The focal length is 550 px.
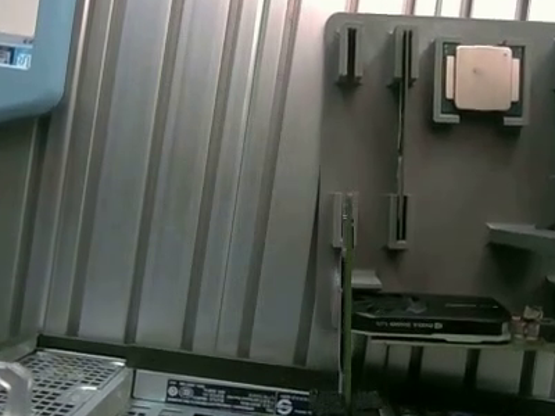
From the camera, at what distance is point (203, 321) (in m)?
0.38

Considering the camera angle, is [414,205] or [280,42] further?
[280,42]

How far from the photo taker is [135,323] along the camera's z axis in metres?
0.38

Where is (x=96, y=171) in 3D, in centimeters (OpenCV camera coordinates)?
(-12.3, -2.5, 38.4)

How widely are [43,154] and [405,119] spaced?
0.25 m

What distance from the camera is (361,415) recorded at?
0.13 metres

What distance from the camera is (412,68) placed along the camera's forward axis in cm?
34.8

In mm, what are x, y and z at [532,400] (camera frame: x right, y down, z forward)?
(171, 130, 355)

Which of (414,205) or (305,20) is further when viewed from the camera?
(305,20)

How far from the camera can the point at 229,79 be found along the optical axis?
379 millimetres

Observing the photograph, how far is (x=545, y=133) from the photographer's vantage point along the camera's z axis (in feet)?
1.19

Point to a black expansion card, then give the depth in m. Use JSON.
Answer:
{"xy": [432, 316], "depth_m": 0.298}

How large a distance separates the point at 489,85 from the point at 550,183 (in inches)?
3.21

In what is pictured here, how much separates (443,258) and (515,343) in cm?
8.5

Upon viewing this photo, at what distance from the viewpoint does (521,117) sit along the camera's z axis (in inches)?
13.92

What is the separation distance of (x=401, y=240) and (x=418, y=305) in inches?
1.90

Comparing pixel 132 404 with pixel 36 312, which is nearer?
pixel 132 404

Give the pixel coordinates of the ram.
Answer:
(344, 322)

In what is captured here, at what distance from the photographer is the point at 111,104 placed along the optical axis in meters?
0.38
